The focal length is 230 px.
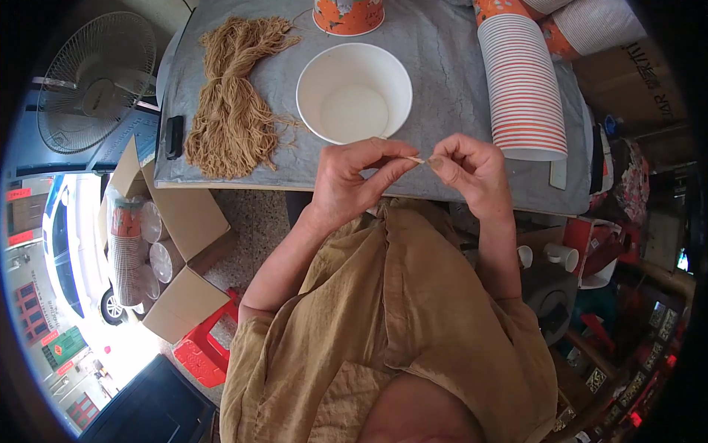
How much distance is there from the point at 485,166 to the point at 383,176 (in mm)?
115

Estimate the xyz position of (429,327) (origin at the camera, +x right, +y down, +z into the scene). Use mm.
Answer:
(80, 111, 213)

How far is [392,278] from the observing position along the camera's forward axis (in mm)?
265

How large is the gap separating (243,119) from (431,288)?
45.1cm

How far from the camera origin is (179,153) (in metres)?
0.426

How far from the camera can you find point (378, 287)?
26.7 centimetres

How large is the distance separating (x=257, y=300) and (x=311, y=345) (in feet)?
0.464

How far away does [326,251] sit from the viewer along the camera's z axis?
1.479ft

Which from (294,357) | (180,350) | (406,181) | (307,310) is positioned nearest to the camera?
(294,357)

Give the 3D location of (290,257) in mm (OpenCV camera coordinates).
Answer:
(-85, 48, 296)

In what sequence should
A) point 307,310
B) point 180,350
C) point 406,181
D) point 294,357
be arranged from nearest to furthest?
point 294,357
point 307,310
point 406,181
point 180,350

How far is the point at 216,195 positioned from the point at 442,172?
1222 millimetres

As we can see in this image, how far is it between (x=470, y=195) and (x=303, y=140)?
32.6cm

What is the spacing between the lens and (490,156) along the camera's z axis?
0.208m

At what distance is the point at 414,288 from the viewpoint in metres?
0.250

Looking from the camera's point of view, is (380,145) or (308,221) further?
(308,221)

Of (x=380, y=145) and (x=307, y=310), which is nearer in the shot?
(x=380, y=145)

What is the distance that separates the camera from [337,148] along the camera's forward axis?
22.5 cm

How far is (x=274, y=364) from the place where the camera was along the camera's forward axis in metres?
0.202

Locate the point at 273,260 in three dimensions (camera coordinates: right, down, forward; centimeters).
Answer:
(-11.3, 5.5, 30.6)

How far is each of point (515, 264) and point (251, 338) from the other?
38.9 cm

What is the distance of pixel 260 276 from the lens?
12.29 inches
